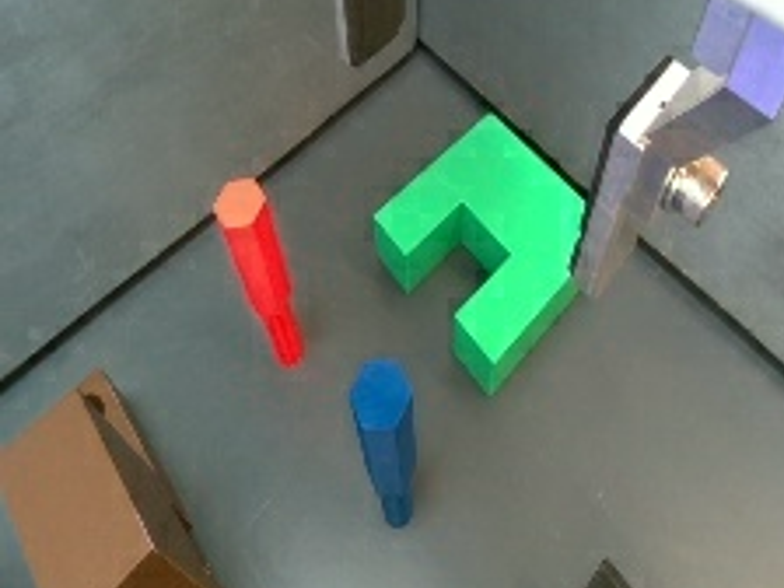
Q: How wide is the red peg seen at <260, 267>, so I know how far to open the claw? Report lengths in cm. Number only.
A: 2.0
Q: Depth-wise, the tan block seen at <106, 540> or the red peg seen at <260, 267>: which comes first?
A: tan block
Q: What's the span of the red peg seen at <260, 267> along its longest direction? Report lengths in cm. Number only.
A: 9.9
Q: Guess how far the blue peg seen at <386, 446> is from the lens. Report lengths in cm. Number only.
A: 20.0
